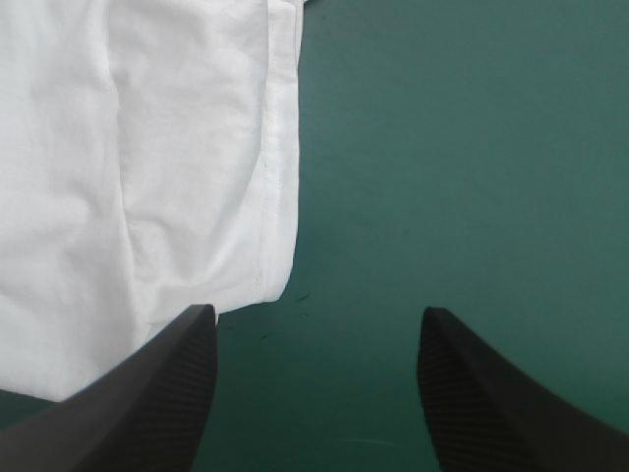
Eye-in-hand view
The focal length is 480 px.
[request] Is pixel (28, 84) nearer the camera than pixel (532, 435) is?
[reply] No
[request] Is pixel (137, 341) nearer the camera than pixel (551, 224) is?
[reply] Yes
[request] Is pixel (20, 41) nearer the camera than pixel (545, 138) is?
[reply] Yes
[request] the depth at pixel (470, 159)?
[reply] 11.2 inches
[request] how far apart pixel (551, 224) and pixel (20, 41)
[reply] 12.1 inches
